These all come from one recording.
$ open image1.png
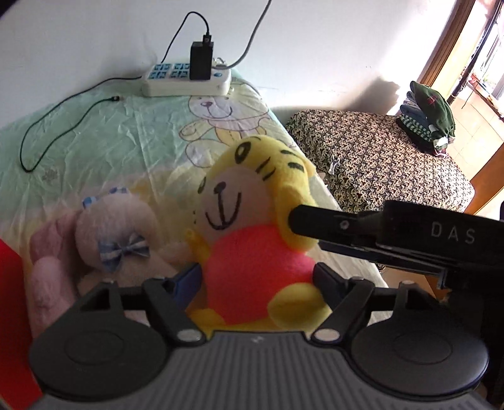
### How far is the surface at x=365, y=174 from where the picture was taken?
Seen from the camera, the surface at x=365, y=174 lies at a depth of 55.4 cm.

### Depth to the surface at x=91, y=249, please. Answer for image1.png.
The distance between the lens and the surface at x=91, y=249 is 14.1 cm.

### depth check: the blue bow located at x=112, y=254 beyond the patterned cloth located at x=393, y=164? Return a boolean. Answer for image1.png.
false

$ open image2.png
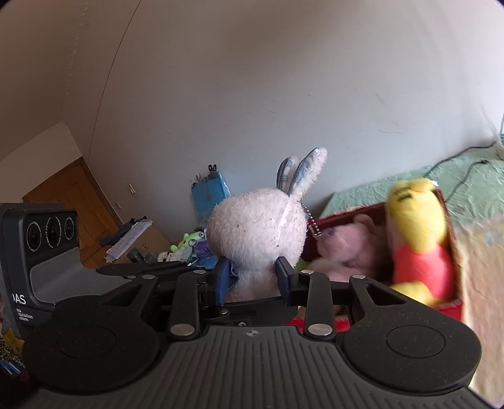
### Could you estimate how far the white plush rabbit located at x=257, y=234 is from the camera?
In camera coordinates, the white plush rabbit located at x=257, y=234 has a depth of 12.9 cm.

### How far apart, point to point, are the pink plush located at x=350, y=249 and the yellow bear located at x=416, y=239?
The distance from the pink plush located at x=350, y=249 to the yellow bear located at x=416, y=239 is 7.9 cm.

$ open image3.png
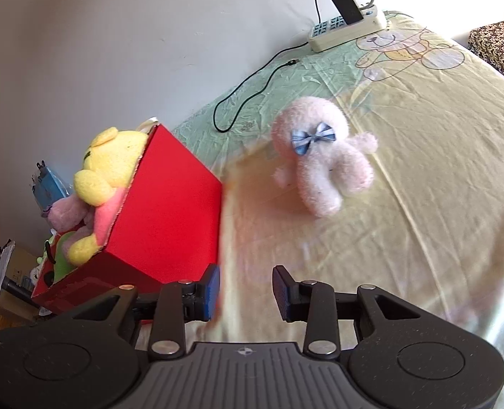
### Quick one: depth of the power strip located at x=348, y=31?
The power strip located at x=348, y=31 is at a depth of 40.5 cm.

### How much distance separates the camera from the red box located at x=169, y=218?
The z-distance from the camera to the red box located at x=169, y=218 is 26.3 cm.

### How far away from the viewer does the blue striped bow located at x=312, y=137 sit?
The depth of the blue striped bow located at x=312, y=137 is 23.6 cm.

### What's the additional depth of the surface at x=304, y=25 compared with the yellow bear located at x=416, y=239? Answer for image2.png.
How much farther the surface at x=304, y=25 is than the yellow bear located at x=416, y=239 from the camera: 33.2 cm.

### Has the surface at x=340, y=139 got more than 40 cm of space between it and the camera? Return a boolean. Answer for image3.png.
false

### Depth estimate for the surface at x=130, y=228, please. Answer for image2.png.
The surface at x=130, y=228 sits 132.9 cm from the camera.

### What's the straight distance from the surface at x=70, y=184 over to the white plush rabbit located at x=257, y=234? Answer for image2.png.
distance from the surface at x=70, y=184 to the white plush rabbit located at x=257, y=234 is roughly 279.6 cm

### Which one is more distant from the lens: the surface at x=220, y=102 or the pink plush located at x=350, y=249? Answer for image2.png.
Out of the surface at x=220, y=102 and the pink plush located at x=350, y=249, the one further from the camera is the surface at x=220, y=102.

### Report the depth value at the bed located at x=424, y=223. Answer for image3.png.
From the lens, the bed located at x=424, y=223 is about 17.8 cm away.

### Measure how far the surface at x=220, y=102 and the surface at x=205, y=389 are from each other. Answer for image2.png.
The Euclidean distance from the surface at x=220, y=102 to the surface at x=205, y=389 measures 89.6 cm.

